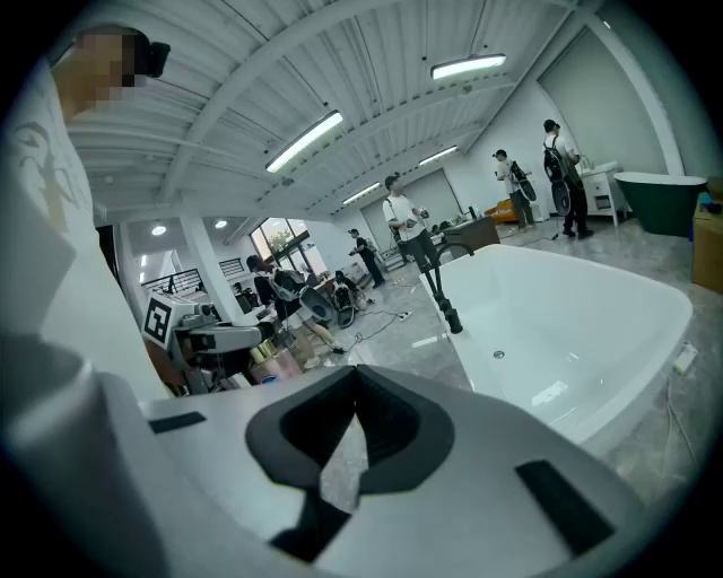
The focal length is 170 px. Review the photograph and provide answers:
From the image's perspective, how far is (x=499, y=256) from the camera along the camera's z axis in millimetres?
1143

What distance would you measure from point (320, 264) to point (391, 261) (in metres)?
2.341

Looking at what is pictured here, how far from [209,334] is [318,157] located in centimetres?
334.4

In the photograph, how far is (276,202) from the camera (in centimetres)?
344.5

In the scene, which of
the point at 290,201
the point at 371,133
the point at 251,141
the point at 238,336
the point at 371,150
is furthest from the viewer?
the point at 290,201

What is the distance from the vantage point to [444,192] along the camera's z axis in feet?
15.520

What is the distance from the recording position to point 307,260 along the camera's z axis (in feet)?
18.400

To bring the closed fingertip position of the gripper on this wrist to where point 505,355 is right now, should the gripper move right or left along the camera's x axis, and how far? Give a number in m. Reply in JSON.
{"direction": "right", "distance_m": 0.858}

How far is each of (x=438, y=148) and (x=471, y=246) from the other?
13.595ft

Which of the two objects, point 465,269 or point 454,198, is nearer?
point 465,269

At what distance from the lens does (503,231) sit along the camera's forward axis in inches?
130.21

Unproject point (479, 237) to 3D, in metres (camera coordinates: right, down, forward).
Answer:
(1.427, -0.571, 1.778)

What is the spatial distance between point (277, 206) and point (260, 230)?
2.610 meters

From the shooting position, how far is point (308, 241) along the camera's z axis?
18.132ft

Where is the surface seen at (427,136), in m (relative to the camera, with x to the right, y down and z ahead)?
(1.637, -3.673, 3.251)

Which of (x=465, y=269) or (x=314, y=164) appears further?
(x=314, y=164)

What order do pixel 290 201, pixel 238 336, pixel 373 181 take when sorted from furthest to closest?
1. pixel 373 181
2. pixel 290 201
3. pixel 238 336

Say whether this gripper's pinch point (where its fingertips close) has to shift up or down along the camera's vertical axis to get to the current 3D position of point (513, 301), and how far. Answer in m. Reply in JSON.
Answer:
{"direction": "down", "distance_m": 0.077}

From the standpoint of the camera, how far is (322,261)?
5564 millimetres

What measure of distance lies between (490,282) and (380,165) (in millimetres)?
4348

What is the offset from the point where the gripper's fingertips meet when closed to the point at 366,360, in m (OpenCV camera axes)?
(0.062, 0.710, 1.523)

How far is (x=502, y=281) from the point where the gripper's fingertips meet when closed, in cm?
158.9

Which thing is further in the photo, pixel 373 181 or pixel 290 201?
pixel 373 181

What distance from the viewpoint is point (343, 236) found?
5.321 m

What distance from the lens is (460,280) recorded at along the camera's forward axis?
4.363 feet

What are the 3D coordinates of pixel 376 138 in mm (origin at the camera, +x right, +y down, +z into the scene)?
(310, -2905, 2757)

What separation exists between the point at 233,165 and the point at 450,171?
5.730 m
